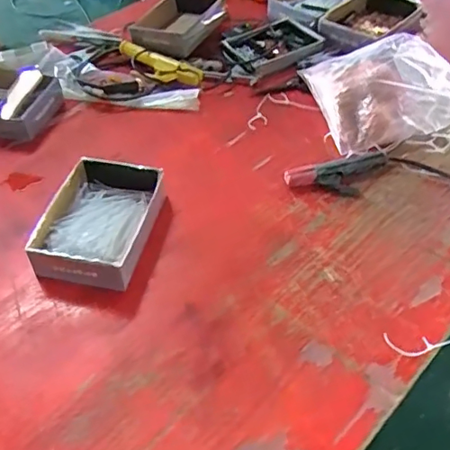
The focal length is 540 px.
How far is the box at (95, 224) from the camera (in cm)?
96.8
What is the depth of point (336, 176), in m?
1.025
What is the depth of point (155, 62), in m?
1.338
